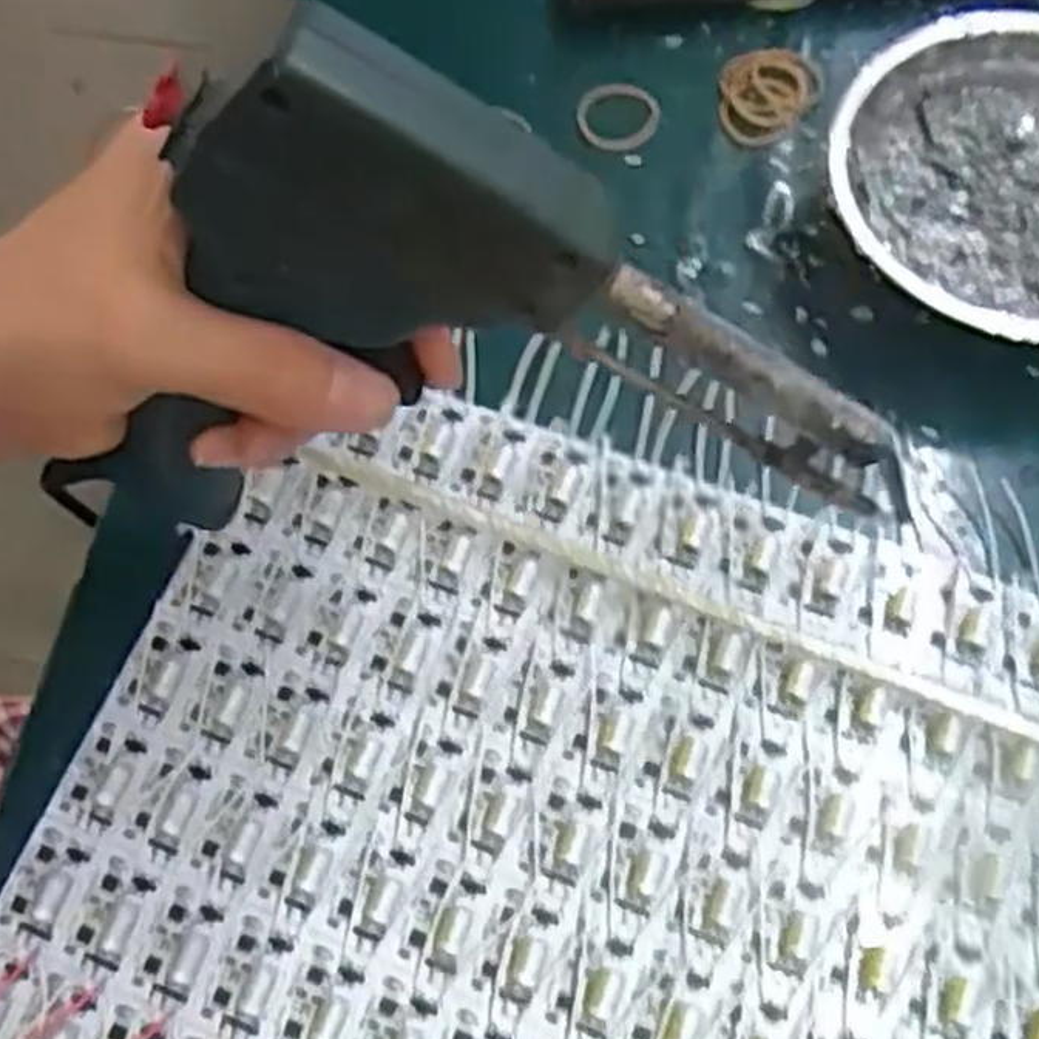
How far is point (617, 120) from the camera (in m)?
0.426
